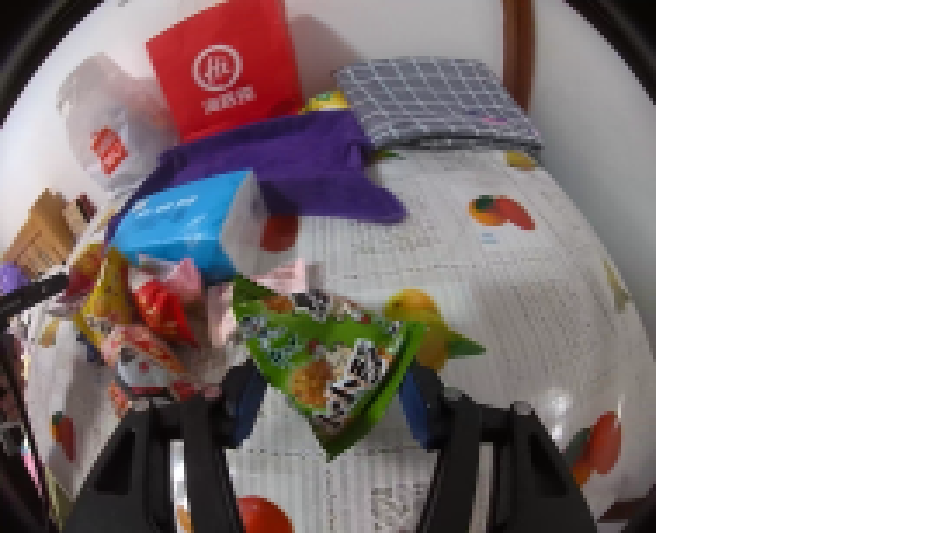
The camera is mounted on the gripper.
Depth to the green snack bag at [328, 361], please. about 88 millimeters
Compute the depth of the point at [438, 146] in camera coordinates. about 285 millimeters
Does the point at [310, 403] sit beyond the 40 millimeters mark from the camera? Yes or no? yes
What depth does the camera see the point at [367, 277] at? about 184 millimeters
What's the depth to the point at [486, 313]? about 153 millimeters
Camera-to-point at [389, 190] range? about 243 millimeters
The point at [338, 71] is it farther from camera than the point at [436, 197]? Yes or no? yes
